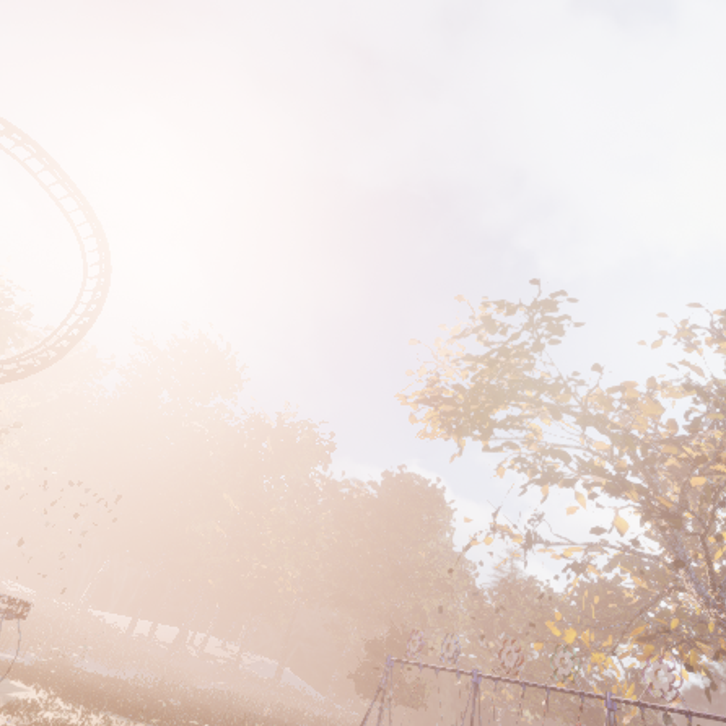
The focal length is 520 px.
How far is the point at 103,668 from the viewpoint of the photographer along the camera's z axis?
2036 inches

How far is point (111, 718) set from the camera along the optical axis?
86.0 feet

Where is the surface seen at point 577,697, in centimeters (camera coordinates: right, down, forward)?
(1976, 3031, 5071)

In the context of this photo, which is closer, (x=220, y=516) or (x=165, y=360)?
(x=220, y=516)

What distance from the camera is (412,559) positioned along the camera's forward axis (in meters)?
74.5

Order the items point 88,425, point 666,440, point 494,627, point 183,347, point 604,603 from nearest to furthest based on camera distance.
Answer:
point 666,440 → point 604,603 → point 494,627 → point 88,425 → point 183,347

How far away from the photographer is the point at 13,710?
23279 mm

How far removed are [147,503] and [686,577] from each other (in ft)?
191

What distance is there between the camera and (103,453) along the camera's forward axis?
67.8 m

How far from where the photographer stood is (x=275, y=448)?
82.4 meters

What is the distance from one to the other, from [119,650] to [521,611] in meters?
45.9

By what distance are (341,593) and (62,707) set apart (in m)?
38.7

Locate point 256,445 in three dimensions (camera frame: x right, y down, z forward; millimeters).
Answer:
(-16129, 12126, 82150)

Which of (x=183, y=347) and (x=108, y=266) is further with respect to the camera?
(x=183, y=347)

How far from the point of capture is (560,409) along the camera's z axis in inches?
1200

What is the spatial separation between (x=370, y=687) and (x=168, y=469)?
39734mm

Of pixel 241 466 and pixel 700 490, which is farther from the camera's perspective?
pixel 241 466

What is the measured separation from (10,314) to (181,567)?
47.0 m

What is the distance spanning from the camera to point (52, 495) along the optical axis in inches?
2761

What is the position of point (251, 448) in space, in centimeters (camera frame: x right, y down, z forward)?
(-1634, 1222, 7965)

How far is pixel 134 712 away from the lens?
27.1 meters

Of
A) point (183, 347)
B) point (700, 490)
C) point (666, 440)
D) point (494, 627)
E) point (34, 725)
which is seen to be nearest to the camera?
point (34, 725)

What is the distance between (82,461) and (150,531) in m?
14.4
